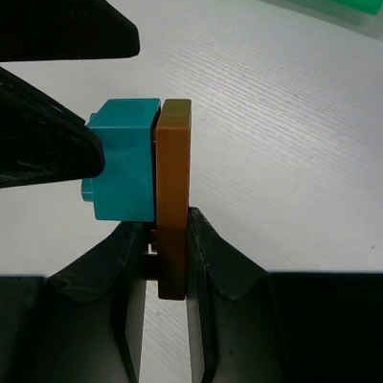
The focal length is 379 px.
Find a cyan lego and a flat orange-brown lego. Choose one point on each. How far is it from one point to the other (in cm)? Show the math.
Cyan lego: at (123, 157), depth ≈ 11.0 cm
Flat orange-brown lego: at (174, 172), depth ≈ 11.1 cm
Offset across the image ≈ 1.5 cm
Depth offset = 11.1 - 11.0 = 0.1 cm
Distance = √(offset across the image² + depth offset²) = √(1.5² + 0.1²) = 1.5 cm
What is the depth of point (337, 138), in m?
0.301
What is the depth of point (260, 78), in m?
0.337
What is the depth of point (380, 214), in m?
0.278
